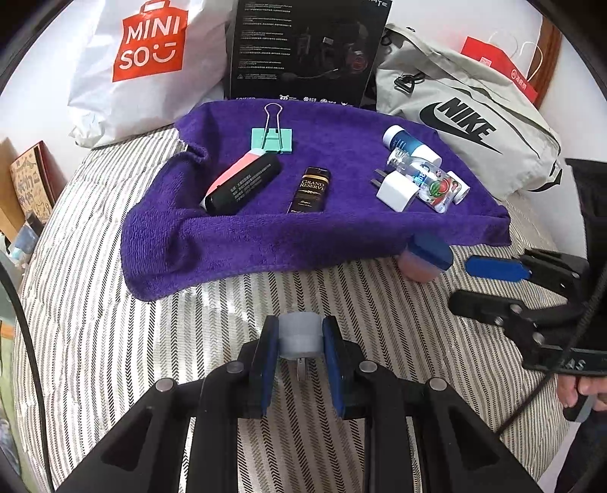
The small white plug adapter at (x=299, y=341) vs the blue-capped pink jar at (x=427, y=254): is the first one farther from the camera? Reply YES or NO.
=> NO
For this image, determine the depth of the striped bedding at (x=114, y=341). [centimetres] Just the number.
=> 10.7
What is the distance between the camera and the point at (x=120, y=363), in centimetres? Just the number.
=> 10.1
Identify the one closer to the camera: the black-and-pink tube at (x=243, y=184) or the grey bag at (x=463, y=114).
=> black-and-pink tube
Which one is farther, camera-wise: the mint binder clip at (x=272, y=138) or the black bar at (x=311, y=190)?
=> mint binder clip
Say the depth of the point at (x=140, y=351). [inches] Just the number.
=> 4.3
